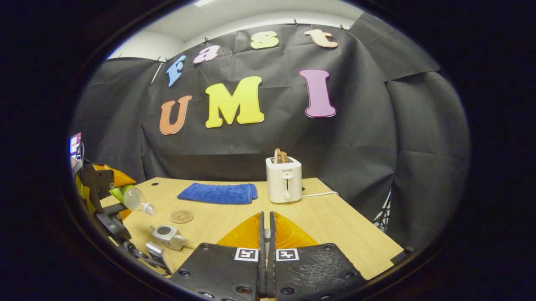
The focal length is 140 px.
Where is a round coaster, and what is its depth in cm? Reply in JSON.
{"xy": [183, 215], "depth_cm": 38.5}
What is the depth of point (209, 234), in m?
0.307
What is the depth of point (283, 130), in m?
0.643
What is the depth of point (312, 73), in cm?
52.5
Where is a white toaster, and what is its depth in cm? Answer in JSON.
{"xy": [283, 172], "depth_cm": 45.2}
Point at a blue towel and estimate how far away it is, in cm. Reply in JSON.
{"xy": [209, 193], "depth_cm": 57.6}
